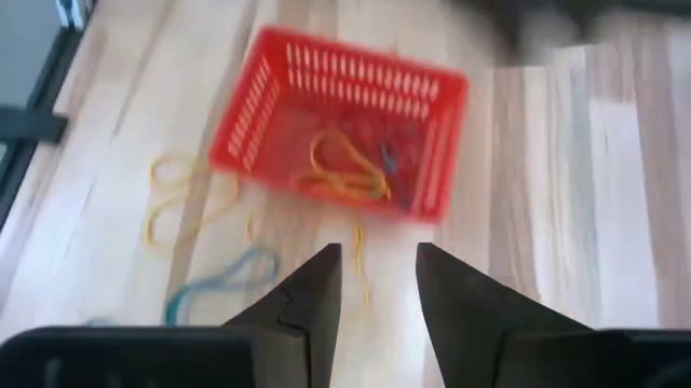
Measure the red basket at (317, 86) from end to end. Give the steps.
True size ~ 15.5 cm
Edges: (233, 96), (456, 153)
Apparent size = sqrt((456 - 233)**2 + (153 - 96)**2) = 230 px
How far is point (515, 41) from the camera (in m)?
0.322
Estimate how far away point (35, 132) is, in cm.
26.6
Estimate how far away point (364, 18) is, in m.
0.320
